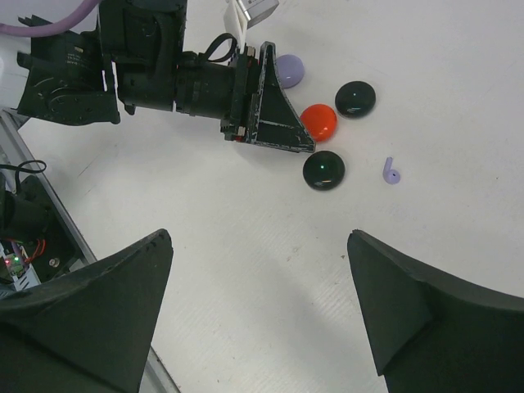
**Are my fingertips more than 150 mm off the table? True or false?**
True

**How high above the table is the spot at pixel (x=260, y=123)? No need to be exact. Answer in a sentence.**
It's 92 mm up.

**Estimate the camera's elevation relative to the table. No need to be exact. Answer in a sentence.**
The camera is at 358 mm.

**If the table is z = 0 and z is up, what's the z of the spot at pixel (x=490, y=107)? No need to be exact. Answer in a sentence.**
It's 0 mm up.

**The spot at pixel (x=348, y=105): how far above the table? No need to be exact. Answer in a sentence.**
Its height is 17 mm.

